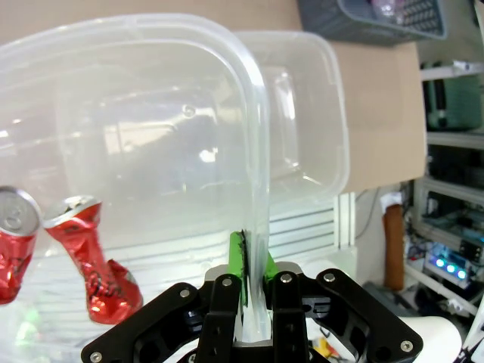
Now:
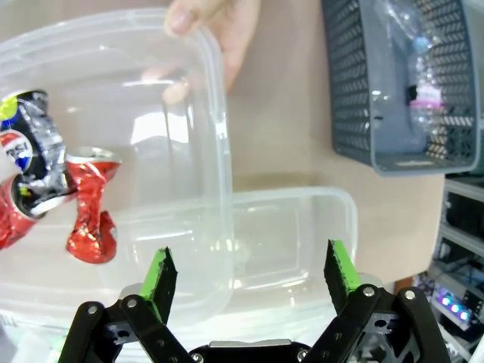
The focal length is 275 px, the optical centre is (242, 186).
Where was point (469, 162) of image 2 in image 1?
[438, 34]
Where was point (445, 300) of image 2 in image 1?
[439, 262]
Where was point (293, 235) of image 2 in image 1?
[275, 115]
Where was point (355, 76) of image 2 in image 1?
out of view
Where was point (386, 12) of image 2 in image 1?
out of view
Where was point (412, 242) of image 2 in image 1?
[402, 137]
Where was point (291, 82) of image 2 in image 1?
out of view
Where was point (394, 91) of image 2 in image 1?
out of view
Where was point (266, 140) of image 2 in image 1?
[238, 20]
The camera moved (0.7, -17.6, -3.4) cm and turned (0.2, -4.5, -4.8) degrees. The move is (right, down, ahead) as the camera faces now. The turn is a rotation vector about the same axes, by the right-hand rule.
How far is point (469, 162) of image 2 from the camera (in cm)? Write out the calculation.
Same point in image 1: (438, 34)
Lens distortion: too large to triangulate
Depth by eye ≈ 31.4 cm
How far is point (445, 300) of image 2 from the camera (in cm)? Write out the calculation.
Same point in image 1: (439, 262)
Lens distortion: too large to triangulate
Depth by eye ≈ 160.2 cm
